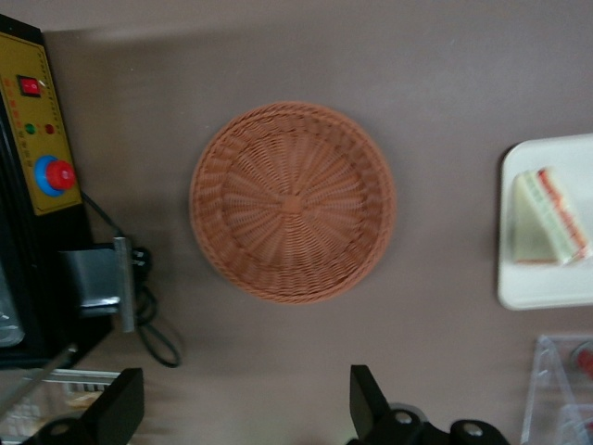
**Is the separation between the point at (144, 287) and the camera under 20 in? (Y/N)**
N

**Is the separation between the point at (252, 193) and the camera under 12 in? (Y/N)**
N

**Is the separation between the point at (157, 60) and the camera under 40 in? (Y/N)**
Y

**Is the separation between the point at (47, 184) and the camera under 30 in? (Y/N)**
Y

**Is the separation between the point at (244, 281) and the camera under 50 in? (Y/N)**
Y

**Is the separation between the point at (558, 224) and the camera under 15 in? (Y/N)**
N

